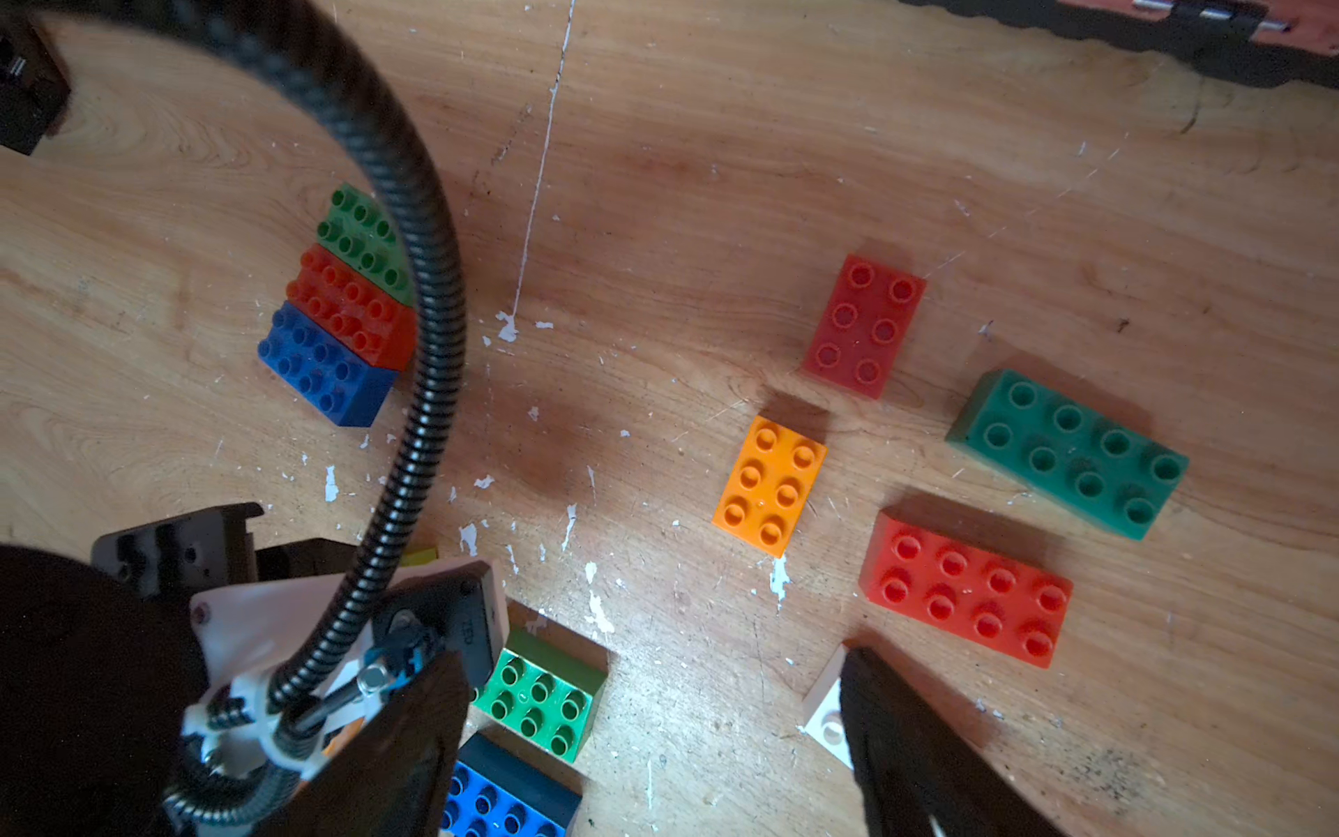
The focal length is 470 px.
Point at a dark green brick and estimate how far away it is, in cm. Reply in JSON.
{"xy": [1069, 452], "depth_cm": 17.1}
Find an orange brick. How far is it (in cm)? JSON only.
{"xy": [769, 483], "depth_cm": 19.6}
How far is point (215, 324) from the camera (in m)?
0.31
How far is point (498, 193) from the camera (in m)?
0.26
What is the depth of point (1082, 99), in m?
0.19
